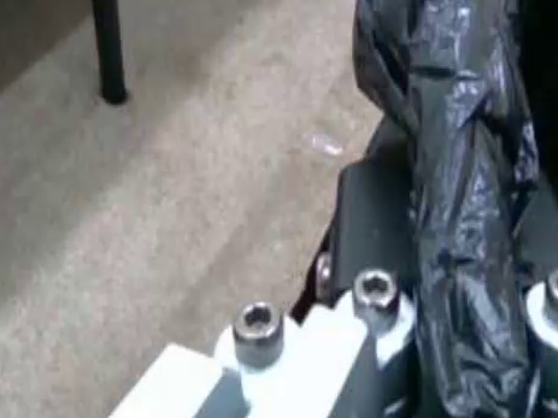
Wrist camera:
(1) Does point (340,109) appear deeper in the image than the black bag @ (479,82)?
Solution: yes
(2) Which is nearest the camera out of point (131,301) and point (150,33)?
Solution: Point (131,301) is closer to the camera.
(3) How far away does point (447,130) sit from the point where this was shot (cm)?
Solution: It's 9.5 cm away.
